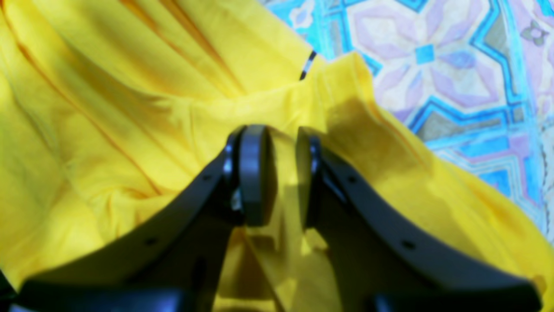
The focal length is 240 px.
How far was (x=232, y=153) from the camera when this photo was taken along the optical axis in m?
0.090

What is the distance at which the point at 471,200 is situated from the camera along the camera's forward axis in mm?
101

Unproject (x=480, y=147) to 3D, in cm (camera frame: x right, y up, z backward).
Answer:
(10.1, 0.4, -11.8)

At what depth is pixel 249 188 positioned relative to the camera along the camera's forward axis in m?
0.089

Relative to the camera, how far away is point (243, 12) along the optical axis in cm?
11.9

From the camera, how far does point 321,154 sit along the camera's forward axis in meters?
0.092

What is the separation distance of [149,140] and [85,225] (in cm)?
6.0

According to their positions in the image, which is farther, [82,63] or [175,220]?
[82,63]

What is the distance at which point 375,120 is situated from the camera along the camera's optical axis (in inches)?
4.06

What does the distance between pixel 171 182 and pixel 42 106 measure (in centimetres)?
8.1

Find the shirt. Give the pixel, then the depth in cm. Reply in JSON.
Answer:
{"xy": [130, 108], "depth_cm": 12.1}

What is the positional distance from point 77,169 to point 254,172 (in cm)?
9.9

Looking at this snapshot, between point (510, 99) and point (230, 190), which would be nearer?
point (230, 190)

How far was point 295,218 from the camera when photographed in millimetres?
108

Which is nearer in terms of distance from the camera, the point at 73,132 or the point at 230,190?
the point at 230,190

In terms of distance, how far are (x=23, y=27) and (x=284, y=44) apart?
0.142 m

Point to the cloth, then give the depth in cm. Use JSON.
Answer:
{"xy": [454, 64], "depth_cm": 11.8}

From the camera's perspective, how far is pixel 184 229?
6.2 centimetres

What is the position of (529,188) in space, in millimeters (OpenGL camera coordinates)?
(124, -16, -114)
